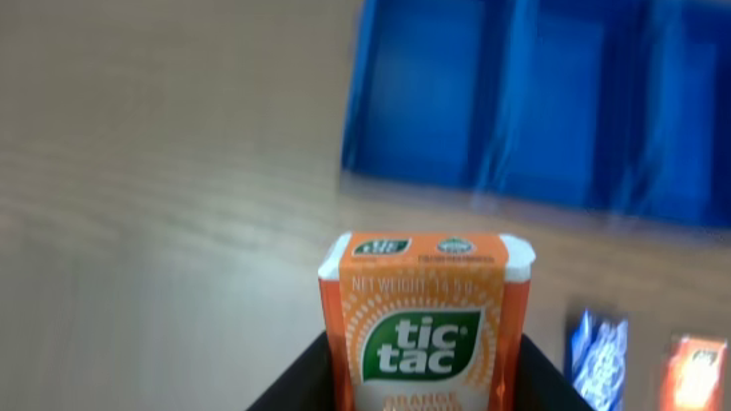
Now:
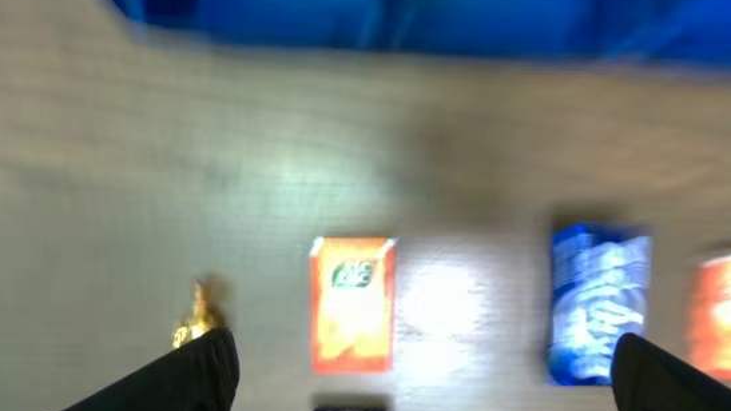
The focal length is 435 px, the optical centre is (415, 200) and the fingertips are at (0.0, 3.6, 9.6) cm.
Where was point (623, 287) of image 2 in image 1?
[614, 355]
